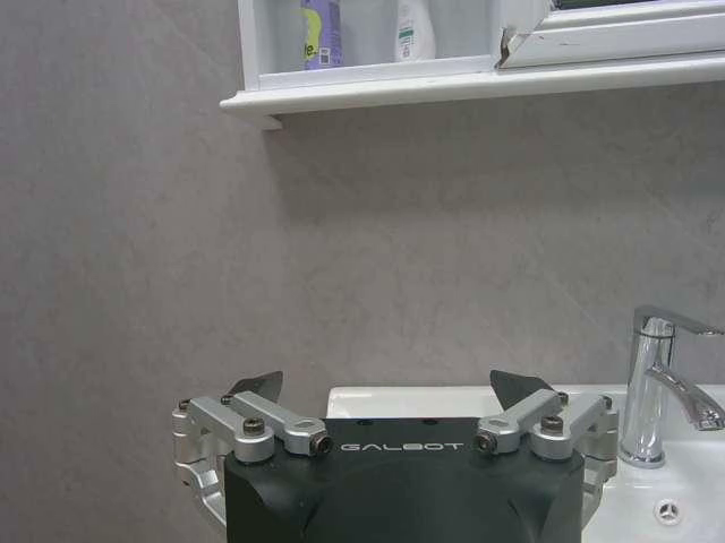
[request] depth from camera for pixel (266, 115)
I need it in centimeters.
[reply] 53.5 cm
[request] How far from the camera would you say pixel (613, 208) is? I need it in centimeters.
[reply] 55.8 cm
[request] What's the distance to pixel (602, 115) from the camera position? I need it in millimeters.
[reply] 542 mm
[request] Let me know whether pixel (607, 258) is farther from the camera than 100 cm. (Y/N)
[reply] N
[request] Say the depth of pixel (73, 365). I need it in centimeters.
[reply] 69.0 cm
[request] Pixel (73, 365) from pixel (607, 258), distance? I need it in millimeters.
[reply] 796 mm
